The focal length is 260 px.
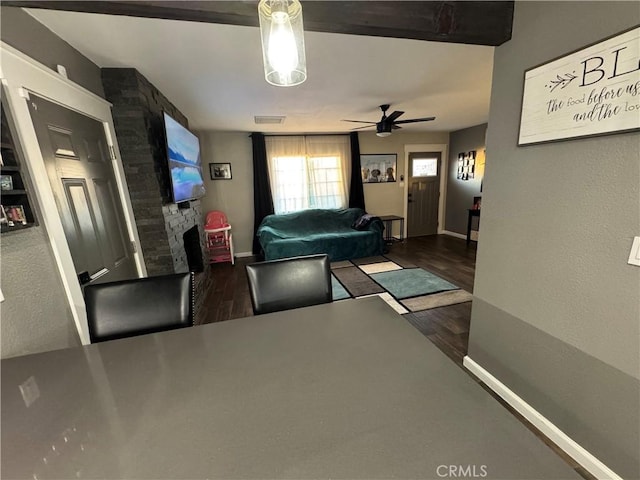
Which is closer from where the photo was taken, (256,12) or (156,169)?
(256,12)

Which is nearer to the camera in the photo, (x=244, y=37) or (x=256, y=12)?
(x=256, y=12)

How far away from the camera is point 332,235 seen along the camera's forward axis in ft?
14.9

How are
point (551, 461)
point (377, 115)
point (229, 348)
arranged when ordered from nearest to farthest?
point (551, 461) → point (229, 348) → point (377, 115)

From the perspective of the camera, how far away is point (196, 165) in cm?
358

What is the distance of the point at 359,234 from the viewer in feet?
15.1

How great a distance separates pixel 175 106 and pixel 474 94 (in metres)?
3.59

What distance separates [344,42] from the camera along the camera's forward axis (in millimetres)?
1896

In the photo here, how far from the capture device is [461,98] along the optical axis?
3314mm

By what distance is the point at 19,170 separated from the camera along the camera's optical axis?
4.08 feet

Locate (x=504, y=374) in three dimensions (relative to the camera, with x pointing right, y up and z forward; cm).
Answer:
(118, -86, 169)

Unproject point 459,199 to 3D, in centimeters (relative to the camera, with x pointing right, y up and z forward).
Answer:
(307, 89, 582)

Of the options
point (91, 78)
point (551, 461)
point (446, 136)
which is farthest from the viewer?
point (446, 136)

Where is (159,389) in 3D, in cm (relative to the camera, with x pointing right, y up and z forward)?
(-47, -44, 77)

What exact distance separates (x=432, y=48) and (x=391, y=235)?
412 centimetres

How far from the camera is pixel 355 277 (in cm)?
378

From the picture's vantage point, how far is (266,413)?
2.21ft

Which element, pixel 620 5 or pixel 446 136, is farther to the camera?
pixel 446 136

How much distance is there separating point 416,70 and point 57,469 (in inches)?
123

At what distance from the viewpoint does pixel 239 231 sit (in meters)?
5.16

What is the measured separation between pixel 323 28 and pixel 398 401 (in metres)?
1.64

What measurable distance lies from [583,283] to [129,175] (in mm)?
3109

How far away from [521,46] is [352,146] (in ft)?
13.4
